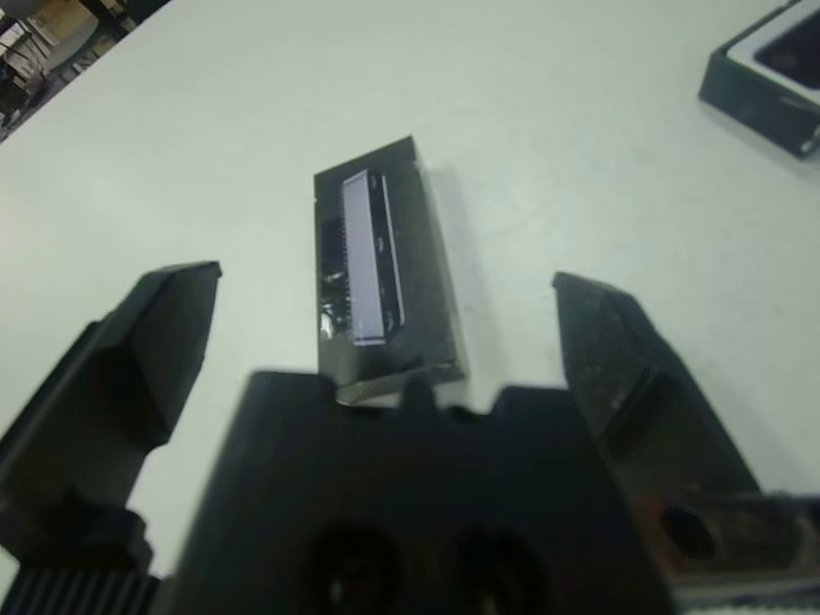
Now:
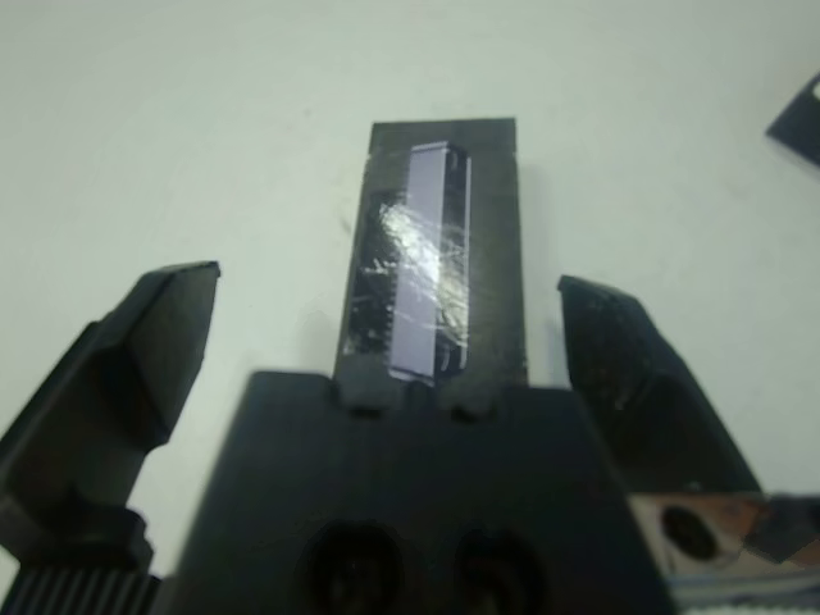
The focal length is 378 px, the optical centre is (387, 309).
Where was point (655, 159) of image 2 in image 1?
[578, 129]
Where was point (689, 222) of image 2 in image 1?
[590, 183]
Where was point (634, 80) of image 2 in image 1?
[583, 57]
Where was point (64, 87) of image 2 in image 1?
[178, 107]
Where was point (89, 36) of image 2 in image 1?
[196, 66]
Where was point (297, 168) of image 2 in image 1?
[307, 156]
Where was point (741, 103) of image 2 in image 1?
[683, 66]
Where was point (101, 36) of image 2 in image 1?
[204, 66]
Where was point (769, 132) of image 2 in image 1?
[699, 95]
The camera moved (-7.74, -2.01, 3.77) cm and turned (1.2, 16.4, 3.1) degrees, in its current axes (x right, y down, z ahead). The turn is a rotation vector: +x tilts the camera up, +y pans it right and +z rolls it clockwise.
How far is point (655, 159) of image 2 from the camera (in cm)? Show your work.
Same point in image 1: (578, 129)
Lens distortion: small
Corrected for the turn = (578, 129) rotated by (-1.2, -16.4, -3.1) degrees = (447, 148)
Shift in x = 447 - 655 = -208 px
Pixels from centre = 447 - 387 = 60 px
Depth = (focal length * move right - pixels from centre * move ahead) / shift = (378 * (-7.74) - 60 * 3.77) / (-208) = (-2925.72 - 226.2) / (-208) = -3151.92 / (-208) = 15.2 cm
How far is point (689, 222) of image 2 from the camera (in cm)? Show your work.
Same point in image 1: (590, 183)
Lens distortion: small
Corrected for the turn = (590, 183) rotated by (-1.2, -16.4, -3.1) degrees = (460, 197)
Shift in x = 460 - 689 = -229 px
Pixels from centre = 460 - 387 = 73 px
Depth = (focal length * move right - pixels from centre * move ahead) / shift = (378 * (-7.74) - 73 * 3.77) / (-229) = (-2925.72 - 275.21) / (-229) = -3200.93 / (-229) = 14.0 cm
